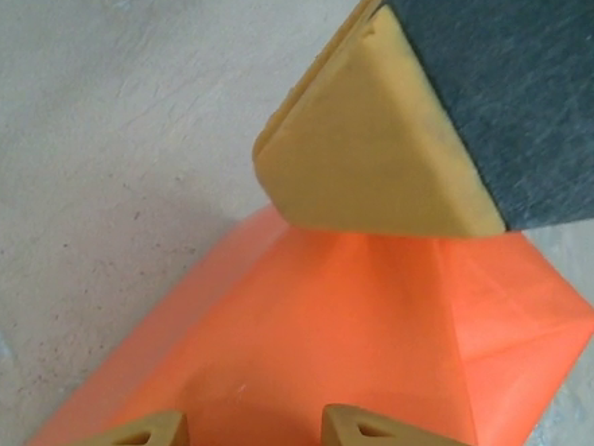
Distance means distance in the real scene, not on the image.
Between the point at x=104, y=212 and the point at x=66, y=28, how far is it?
91 millimeters
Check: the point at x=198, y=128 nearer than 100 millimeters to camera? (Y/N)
N
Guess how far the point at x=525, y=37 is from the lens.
70 millimeters
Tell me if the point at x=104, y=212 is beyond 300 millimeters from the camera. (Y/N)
N
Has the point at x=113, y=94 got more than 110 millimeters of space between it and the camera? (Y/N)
Y
